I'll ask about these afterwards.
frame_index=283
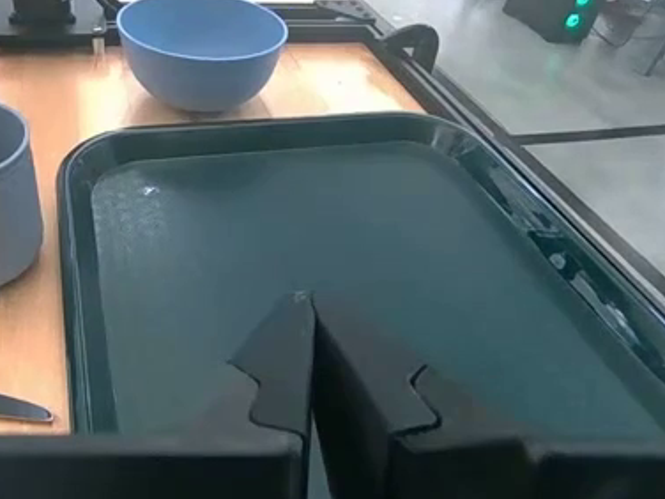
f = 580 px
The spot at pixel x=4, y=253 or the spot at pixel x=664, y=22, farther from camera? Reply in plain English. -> The farther one is the spot at pixel x=664, y=22.
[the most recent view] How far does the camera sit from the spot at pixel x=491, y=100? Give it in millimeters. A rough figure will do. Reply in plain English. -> I'd estimate 2690 millimeters.
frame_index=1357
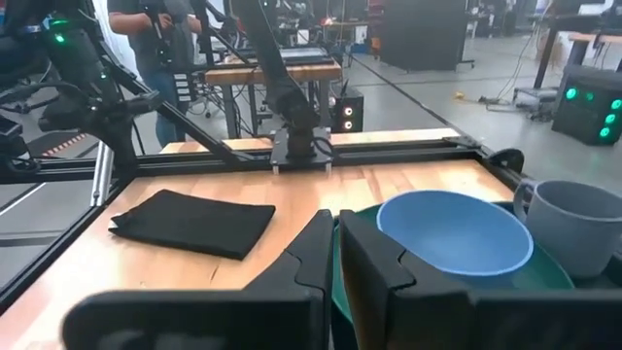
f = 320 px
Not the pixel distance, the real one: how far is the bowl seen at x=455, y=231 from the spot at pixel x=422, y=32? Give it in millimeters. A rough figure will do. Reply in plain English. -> approx 4985 millimeters
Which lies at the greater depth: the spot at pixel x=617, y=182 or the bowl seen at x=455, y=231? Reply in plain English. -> The farther one is the spot at pixel x=617, y=182.
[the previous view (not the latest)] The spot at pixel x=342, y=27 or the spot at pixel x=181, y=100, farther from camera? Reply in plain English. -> The spot at pixel x=342, y=27 is more distant.
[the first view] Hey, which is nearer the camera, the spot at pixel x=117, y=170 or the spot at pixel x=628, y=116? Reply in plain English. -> The spot at pixel x=117, y=170 sits closer.
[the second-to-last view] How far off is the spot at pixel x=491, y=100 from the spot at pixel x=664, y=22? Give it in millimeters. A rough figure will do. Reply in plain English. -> Straight line: 1450 millimeters.
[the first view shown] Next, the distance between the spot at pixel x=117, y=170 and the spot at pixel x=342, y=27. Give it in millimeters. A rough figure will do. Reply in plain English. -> roughly 366 millimeters
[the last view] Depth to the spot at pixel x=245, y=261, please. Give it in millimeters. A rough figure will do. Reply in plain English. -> The camera is 410 millimeters from the spot at pixel x=245, y=261.
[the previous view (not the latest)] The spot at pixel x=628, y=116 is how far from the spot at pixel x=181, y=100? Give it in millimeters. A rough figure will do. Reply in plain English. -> Approximately 2837 millimeters.
